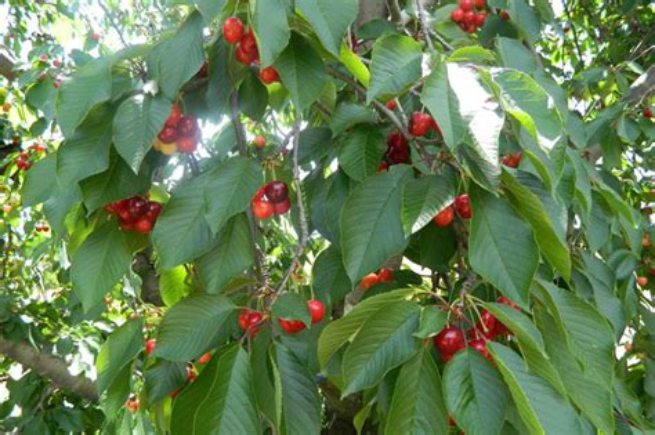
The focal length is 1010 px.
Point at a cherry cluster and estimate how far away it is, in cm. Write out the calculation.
Pixel: (288, 326)
Edges: (239, 325), (324, 314)
Size in pixels = sqrt((324 - 239)^2 + (325 - 314)^2) = 86 px
Actual size ≈ 7.0 cm
Depth = focal length * actual size / size in pixels = 1010 * 7.0 / 86 = 82.2 cm
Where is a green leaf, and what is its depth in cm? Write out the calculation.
Pixel: (502, 246)
Edges: (480, 189), (525, 307)
Size in pixels = sqrt((525 - 480)^2 + (307 - 189)^2) = 126 px
Actual size ≈ 9.9 cm
Depth = focal length * actual size / size in pixels = 1010 * 9.9 / 126 = 79.4 cm
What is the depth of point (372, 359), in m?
0.786
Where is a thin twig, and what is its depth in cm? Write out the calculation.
Pixel: (249, 210)
Edges: (234, 91), (263, 283)
Size in pixels = sqrt((263 - 234)^2 + (283 - 91)^2) = 194 px
Actual size ≈ 18.1 cm
Depth = focal length * actual size / size in pixels = 1010 * 18.1 / 194 = 94.2 cm
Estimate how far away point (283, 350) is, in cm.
82.2
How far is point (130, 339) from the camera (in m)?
0.885
